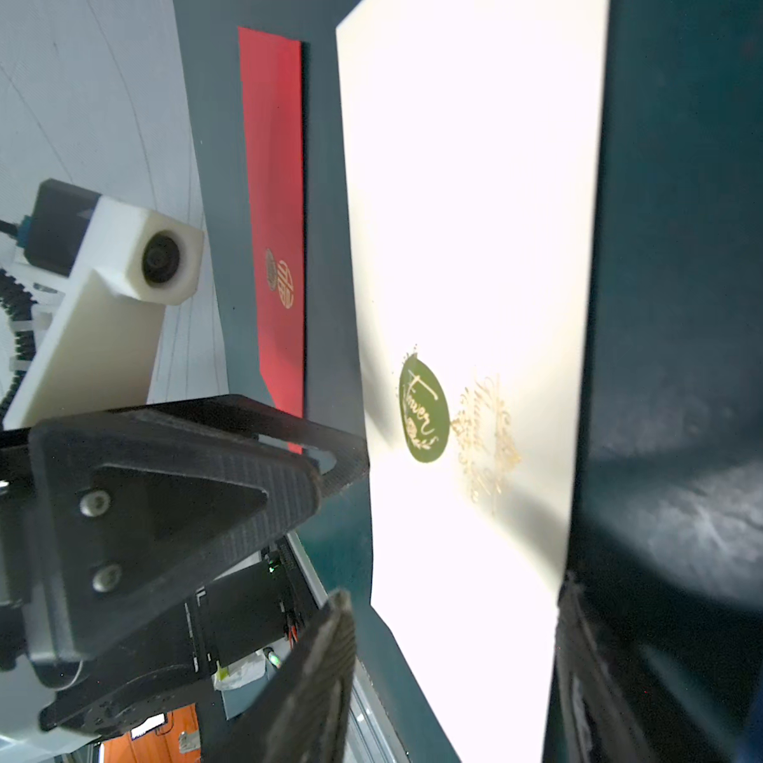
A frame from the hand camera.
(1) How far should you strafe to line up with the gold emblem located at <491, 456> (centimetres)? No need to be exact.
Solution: 1 right
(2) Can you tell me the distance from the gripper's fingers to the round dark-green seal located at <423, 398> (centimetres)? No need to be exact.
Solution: 6
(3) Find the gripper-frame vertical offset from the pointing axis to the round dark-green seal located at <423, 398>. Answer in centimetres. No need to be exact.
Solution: 2 up
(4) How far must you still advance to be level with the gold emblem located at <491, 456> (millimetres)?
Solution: 28
